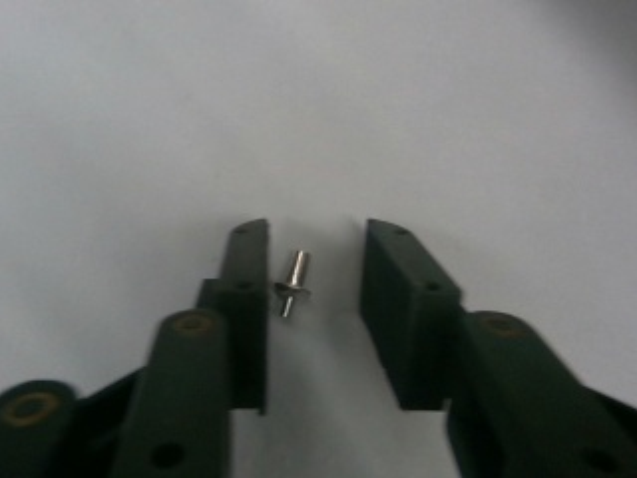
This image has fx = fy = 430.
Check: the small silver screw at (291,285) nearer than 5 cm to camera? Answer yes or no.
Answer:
No.
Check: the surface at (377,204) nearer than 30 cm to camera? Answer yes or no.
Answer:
Yes.
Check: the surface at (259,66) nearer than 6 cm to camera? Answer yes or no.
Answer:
No.
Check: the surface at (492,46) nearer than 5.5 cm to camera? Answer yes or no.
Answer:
No.
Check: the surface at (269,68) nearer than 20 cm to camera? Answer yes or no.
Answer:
Yes.
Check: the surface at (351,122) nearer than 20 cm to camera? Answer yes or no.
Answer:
Yes.
